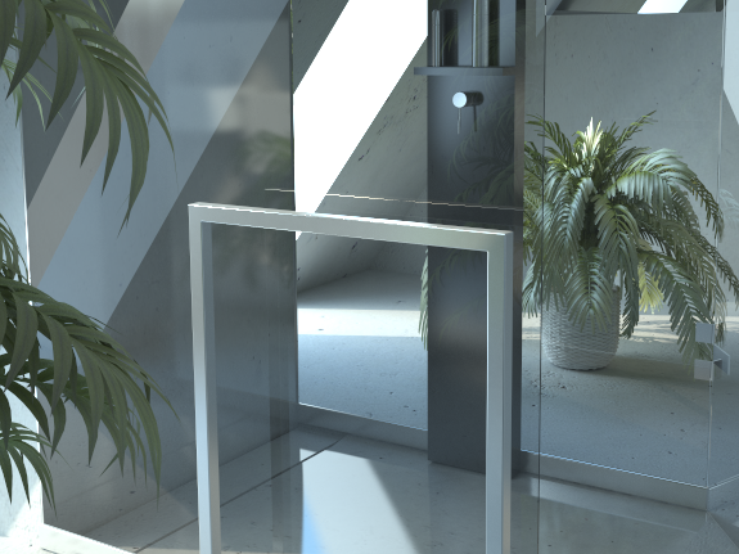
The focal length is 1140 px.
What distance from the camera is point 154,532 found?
2441mm

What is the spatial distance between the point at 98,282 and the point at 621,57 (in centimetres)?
134

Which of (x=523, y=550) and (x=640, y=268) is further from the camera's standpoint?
(x=640, y=268)

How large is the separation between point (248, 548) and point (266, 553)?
45 mm

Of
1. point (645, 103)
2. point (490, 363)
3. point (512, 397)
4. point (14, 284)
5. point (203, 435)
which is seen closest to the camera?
point (14, 284)

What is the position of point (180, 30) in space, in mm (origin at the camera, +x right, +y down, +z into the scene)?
(-363, -473, 2155)

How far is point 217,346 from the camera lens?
2.25 m

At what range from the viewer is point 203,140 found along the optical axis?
217 centimetres

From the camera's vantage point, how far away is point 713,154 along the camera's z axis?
2.66 m

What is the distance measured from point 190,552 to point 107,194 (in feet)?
2.49

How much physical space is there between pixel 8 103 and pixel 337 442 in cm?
105

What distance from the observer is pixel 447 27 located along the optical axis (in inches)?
73.0

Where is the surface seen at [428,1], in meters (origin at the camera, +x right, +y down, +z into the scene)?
(0.10, -0.45, 1.86)

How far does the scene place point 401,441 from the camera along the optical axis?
2.06 m

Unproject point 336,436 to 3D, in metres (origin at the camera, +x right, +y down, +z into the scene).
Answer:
(-0.06, 0.29, 2.13)

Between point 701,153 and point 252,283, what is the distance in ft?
3.81

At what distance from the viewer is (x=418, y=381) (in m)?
2.01

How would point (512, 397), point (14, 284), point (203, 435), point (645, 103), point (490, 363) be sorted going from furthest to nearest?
point (645, 103) → point (203, 435) → point (512, 397) → point (490, 363) → point (14, 284)

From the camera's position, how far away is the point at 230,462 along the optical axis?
7.50 ft

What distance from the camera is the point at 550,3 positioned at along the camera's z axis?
110 inches

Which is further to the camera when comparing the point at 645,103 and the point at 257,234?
the point at 645,103

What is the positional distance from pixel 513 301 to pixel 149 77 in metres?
0.86

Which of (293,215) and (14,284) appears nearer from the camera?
(14,284)
